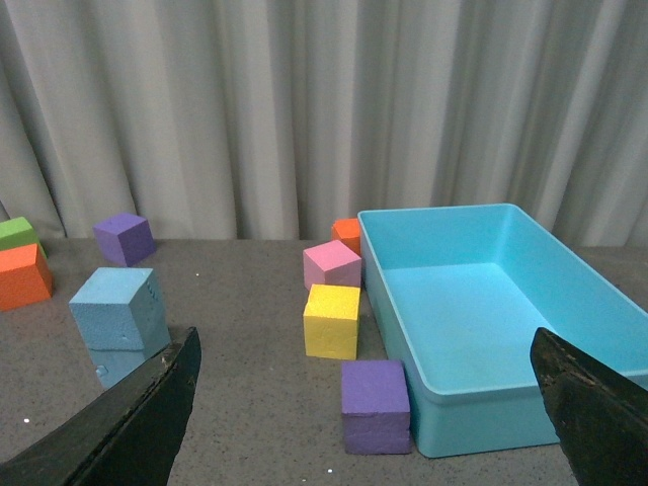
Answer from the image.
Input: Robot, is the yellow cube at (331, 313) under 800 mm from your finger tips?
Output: yes
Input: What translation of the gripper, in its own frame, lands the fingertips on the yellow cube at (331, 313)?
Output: left: 1 mm, down: 212 mm and forward: 269 mm
